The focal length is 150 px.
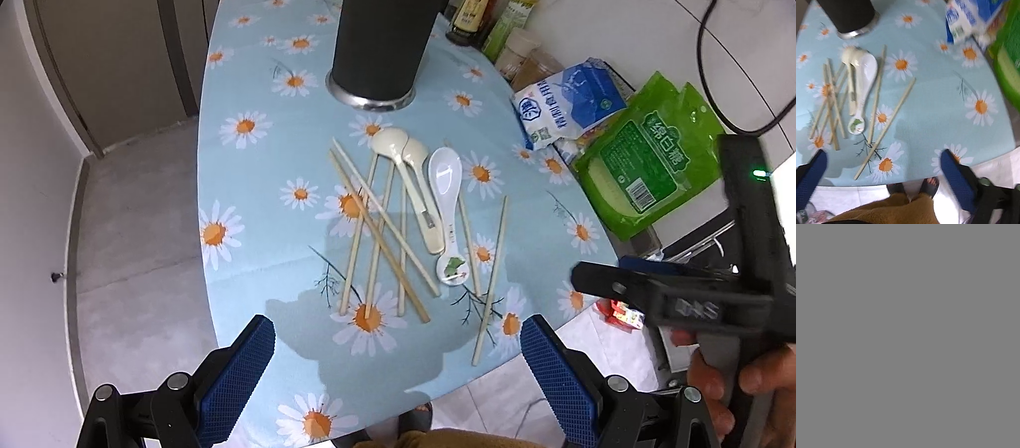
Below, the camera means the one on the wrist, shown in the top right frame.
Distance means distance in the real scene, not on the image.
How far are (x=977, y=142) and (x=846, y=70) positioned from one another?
27.4 centimetres

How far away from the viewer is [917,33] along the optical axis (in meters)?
0.278

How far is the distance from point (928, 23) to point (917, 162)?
280mm

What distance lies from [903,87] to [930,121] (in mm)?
72

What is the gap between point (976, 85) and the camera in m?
0.234

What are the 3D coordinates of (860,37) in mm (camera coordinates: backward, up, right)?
(-293, 173, -103)

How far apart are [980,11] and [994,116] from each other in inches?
7.42

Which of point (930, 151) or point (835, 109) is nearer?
point (930, 151)

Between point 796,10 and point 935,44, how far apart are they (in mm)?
1479

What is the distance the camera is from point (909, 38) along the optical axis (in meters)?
0.275

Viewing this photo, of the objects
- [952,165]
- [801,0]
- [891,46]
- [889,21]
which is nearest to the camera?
[952,165]

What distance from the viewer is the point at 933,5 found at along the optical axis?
30.0 cm

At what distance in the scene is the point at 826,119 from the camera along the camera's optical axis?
0.801ft

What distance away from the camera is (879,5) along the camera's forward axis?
32.3 centimetres

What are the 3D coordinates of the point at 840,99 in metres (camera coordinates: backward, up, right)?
(-0.253, 0.023, -0.124)

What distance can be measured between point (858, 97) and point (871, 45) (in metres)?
0.124

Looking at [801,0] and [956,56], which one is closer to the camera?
[956,56]

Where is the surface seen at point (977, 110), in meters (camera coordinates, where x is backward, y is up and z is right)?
(-0.223, 0.002, 0.115)

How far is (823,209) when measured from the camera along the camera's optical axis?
0.983m

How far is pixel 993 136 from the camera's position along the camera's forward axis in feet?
0.684

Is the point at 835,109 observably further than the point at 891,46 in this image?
No

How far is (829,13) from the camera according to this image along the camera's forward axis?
0.225m

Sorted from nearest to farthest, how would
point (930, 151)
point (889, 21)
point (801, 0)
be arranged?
point (930, 151) < point (889, 21) < point (801, 0)
